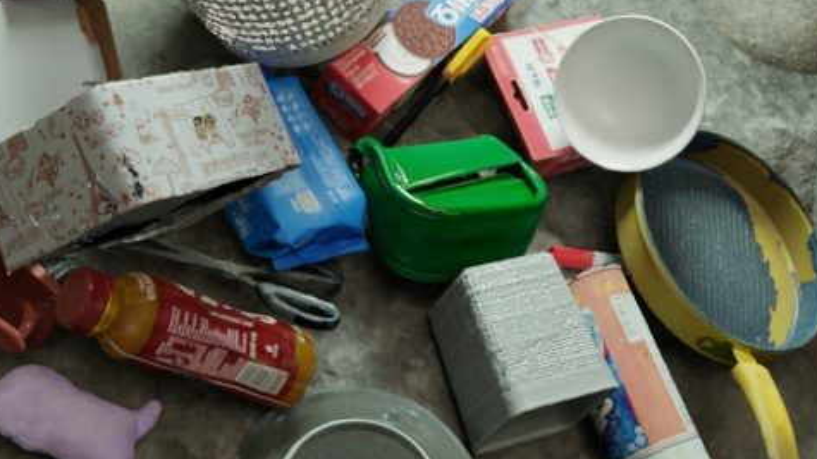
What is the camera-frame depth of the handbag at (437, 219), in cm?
116.2
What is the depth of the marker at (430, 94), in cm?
121.4
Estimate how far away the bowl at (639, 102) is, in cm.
122.2
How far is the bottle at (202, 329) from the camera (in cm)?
102.1
